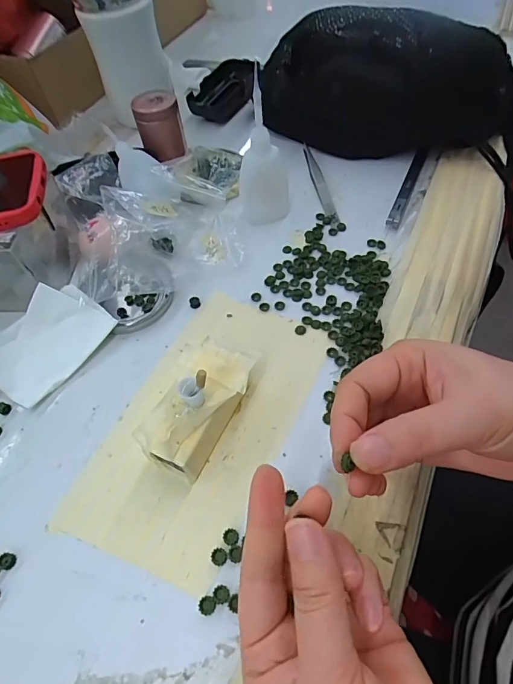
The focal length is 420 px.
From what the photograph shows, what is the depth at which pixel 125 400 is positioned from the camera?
0.30 meters

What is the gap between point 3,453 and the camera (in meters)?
0.28

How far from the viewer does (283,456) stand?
265 mm

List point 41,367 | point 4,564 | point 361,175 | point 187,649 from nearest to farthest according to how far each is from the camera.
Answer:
point 187,649, point 4,564, point 41,367, point 361,175

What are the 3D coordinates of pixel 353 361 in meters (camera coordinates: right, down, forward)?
(0.069, 0.014, 0.296)

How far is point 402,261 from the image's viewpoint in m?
0.34

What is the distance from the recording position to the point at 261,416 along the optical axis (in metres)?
0.28

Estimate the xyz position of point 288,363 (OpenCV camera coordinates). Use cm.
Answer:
(2.3, 1.6, 30.3)

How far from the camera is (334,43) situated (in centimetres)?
40.4

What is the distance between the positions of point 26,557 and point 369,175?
42.7cm

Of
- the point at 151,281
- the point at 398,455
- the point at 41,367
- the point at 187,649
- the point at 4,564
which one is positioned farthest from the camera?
the point at 151,281

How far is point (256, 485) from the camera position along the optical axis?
0.19 meters

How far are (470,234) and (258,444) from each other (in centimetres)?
25.7

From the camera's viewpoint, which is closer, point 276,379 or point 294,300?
point 276,379

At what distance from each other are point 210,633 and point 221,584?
0.02 meters

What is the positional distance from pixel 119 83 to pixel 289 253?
11.86 inches

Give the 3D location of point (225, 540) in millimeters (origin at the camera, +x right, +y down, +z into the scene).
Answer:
(-18, 113, 237)

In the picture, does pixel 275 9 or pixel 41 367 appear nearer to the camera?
pixel 41 367

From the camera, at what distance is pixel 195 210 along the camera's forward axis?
39.2 cm

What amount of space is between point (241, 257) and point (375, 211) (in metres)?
0.14

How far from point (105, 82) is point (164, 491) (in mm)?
455

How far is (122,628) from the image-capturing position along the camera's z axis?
0.22 metres

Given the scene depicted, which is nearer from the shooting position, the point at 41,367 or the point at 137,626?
the point at 137,626
